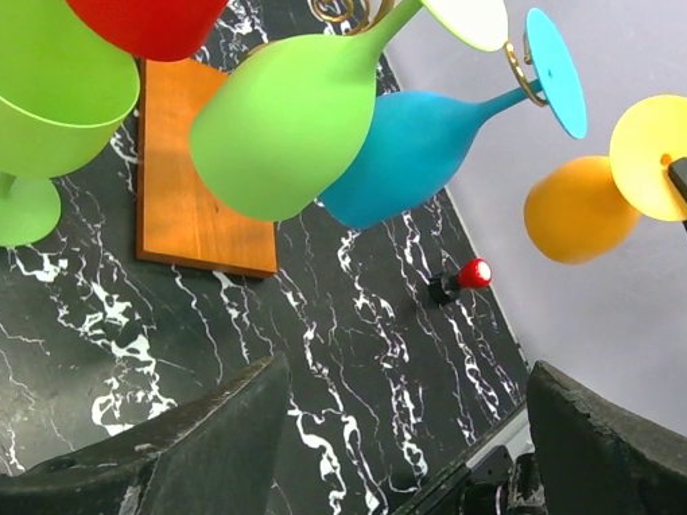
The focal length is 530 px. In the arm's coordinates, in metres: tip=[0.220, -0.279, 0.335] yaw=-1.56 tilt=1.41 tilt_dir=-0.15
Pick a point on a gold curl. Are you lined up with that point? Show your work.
Gold curl: pixel (534, 96)
Spot straight below the gripper: (80, 487)
Offset right in the image ≈ 0.085 m
Offset up in the image ≈ 0.173 m
Image right, in the arm's axes = (cos(yaw), sin(yaw)) = (cos(-1.56), sin(-1.56)) = (0.011, -1.000)
Image up, in the arm's axes = (-sin(yaw), cos(yaw)) = (1.000, 0.011)
Move = offset right × image right + offset up × image up = 0.085 × (0.011, -1.000) + 0.173 × (1.000, 0.011) = (0.174, -0.083) m
Target = tip + move = (0.220, -0.279) + (0.174, -0.083) = (0.394, -0.362) m
Distance to move = √(0.174² + (-0.083)²) = 0.193 m
Lined up (within 0.02 m)? 0.193 ≥ 0.02, so no
